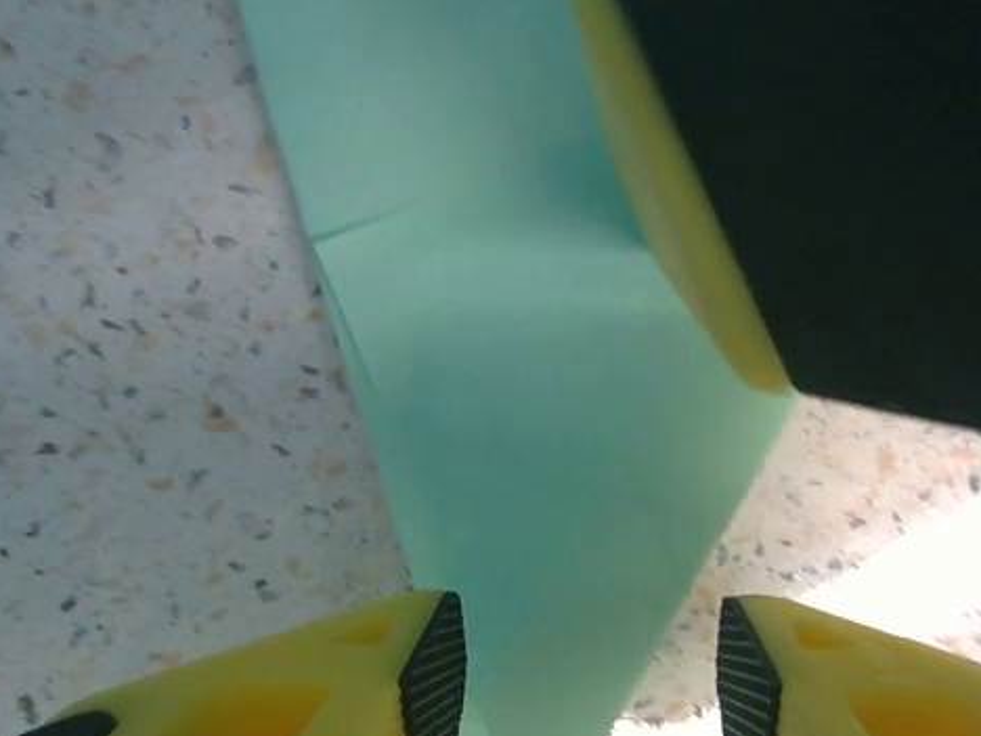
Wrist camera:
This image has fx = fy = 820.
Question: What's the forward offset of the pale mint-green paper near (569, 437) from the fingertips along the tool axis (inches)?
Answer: 1.2 inches.

